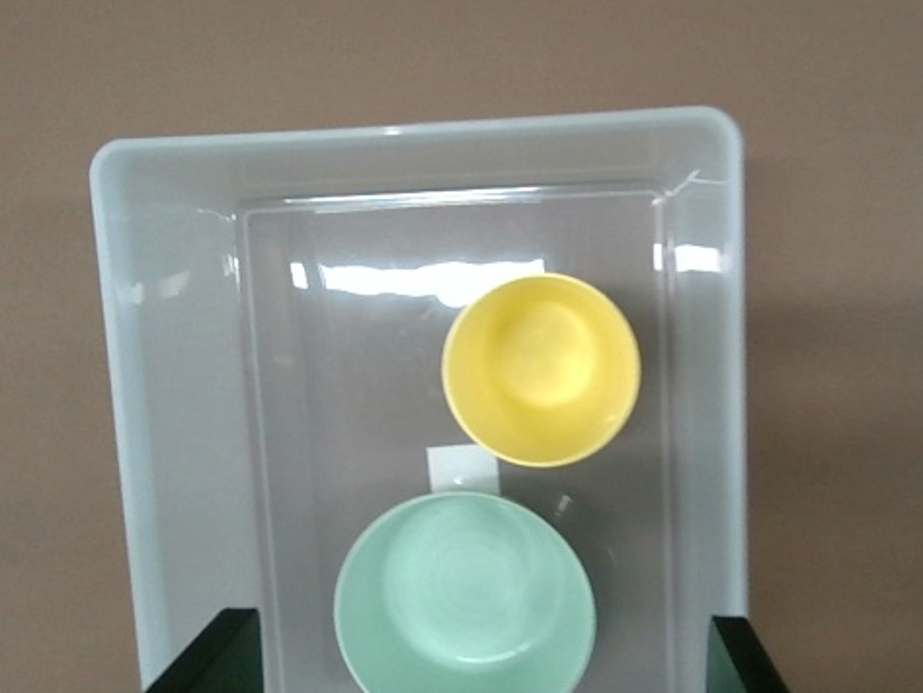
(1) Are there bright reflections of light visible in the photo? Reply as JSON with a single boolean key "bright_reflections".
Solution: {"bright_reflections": true}
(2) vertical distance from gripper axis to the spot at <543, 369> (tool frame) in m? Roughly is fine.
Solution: 0.04 metres up
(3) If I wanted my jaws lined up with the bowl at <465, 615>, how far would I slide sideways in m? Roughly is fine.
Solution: 0.03 metres to the left
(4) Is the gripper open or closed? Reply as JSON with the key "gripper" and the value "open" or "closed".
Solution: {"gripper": "open"}
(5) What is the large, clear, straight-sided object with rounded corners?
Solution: A plastic bin
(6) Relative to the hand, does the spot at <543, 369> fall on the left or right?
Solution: right
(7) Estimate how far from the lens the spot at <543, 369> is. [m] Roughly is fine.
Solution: 0.38 metres
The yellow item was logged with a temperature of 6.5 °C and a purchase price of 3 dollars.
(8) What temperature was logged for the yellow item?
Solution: 6.5 °C
